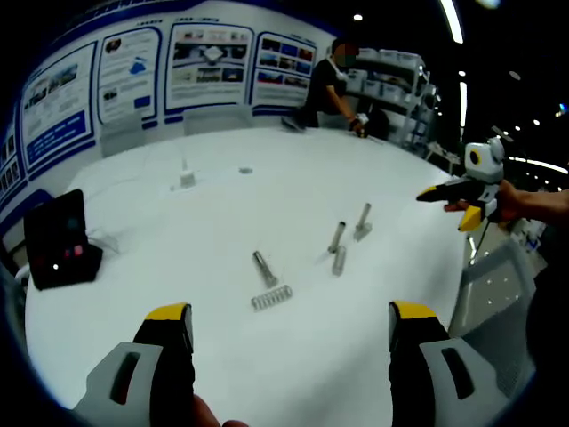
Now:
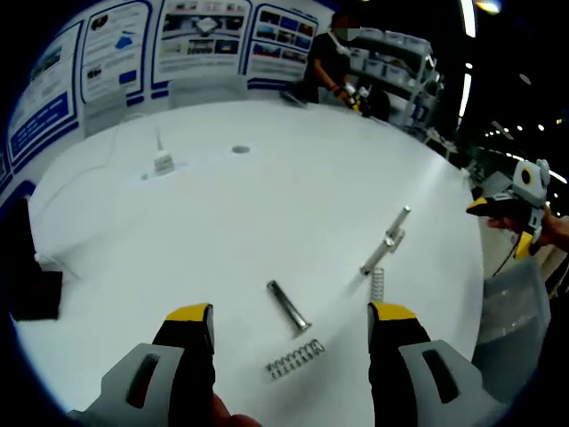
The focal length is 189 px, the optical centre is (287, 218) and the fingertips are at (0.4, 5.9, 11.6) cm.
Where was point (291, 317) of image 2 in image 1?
[266, 275]
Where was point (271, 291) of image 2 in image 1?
[255, 258]
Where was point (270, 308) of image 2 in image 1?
[256, 267]
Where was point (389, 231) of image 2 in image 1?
[358, 224]
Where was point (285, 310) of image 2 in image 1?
[263, 270]
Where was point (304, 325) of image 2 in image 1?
[275, 278]
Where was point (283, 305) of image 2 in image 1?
[262, 267]
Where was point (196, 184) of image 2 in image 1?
[213, 194]
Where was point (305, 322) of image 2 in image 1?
[275, 276]
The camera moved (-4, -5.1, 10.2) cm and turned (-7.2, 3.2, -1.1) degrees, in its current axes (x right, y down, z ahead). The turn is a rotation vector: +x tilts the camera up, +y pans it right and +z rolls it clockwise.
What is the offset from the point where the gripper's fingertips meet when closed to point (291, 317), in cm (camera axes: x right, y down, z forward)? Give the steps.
Match in image 1: (266, 275)
Lens distortion: too large to triangulate
Estimated depth ≈ 15.6 cm
Right of the camera ≈ 0.3 cm
Down from the camera ≈ 9.0 cm
From the fingertips = (right, down, depth) - fingertips = (0.3, 9.0, 15.6) - (0.4, 5.9, 11.6) = (-0.1, 3.1, 4.0) cm
Between the fingers? no
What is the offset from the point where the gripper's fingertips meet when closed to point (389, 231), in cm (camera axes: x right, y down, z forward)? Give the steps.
Match in image 1: (358, 224)
Lens distortion: too large to triangulate
Estimated depth ≈ 26.9 cm
Right of the camera ≈ 16.3 cm
Down from the camera ≈ 2.2 cm
From the fingertips = (right, down, depth) - fingertips = (16.3, 2.2, 26.9) - (0.4, 5.9, 11.6) = (15.9, -3.7, 15.3) cm
Between the fingers? no
